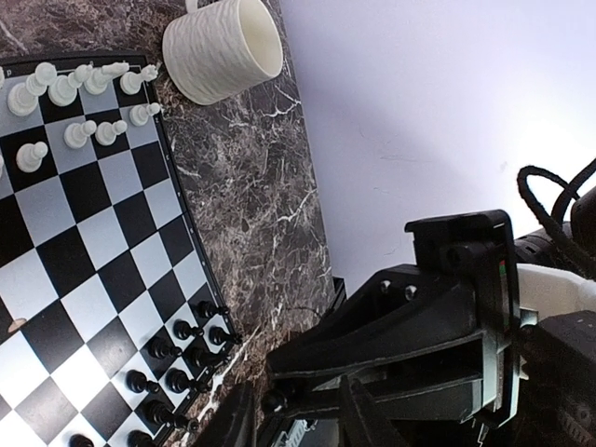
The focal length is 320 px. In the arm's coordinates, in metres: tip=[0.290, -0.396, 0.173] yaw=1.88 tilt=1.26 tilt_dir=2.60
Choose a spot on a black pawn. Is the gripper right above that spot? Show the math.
Black pawn: at (137, 382)
Going straight down, the gripper lands at: (71, 345)
Gap right in the picture ≈ 0.047 m
Gap up in the picture ≈ -0.026 m
Picture right, in the arm's axes = (cos(yaw), sin(yaw)) = (cos(1.88), sin(1.88)) = (-0.304, 0.953)
Picture up, in the arm's axes = (-sin(yaw), cos(yaw)) = (-0.953, -0.304)
Move = gap right * picture right + gap up * picture up = 0.047 * (-0.304, 0.953) + (-0.026) * (-0.953, -0.304) = (0.010, 0.053) m
Target = tip + move = (0.290, -0.396) + (0.010, 0.053) = (0.300, -0.343) m
Distance to move = sqrt(0.010^2 + 0.053^2) = 0.054 m
Lined up (within 0.02 m)? 0.054 >= 0.02, so no
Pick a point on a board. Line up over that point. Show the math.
Board: at (104, 264)
Going straight down, the gripper lands at: (71, 345)
Gap right in the picture ≈ 0.022 m
Gap up in the picture ≈ 0.052 m
Picture right, in the arm's axes = (cos(yaw), sin(yaw)) = (cos(1.88), sin(1.88)) = (-0.304, 0.953)
Picture up, in the arm's axes = (-sin(yaw), cos(yaw)) = (-0.953, -0.304)
Move = gap right * picture right + gap up * picture up = 0.022 * (-0.304, 0.953) + 0.052 * (-0.953, -0.304) = (-0.056, 0.005) m
Target = tip + move = (0.290, -0.396) + (-0.056, 0.005) = (0.234, -0.391) m
Distance to move = sqrt((-0.056)^2 + 0.005^2) = 0.056 m
Lined up already (within 0.02 m)? 0.056 >= 0.02, so no
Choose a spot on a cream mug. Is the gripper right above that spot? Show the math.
Cream mug: at (222, 48)
Going straight down, the gripper lands at: (71, 345)
Gap right in the picture ≈ 0.058 m
Gap up in the picture ≈ 0.234 m
Picture right, in the arm's axes = (cos(yaw), sin(yaw)) = (cos(1.88), sin(1.88)) = (-0.304, 0.953)
Picture up, in the arm's axes = (-sin(yaw), cos(yaw)) = (-0.953, -0.304)
Move = gap right * picture right + gap up * picture up = 0.058 * (-0.304, 0.953) + 0.234 * (-0.953, -0.304) = (-0.241, -0.016) m
Target = tip + move = (0.290, -0.396) + (-0.241, -0.016) = (0.049, -0.412) m
Distance to move = sqrt((-0.241)^2 + (-0.016)^2) = 0.242 m
Lined up (within 0.02 m)? 0.242 >= 0.02, so no
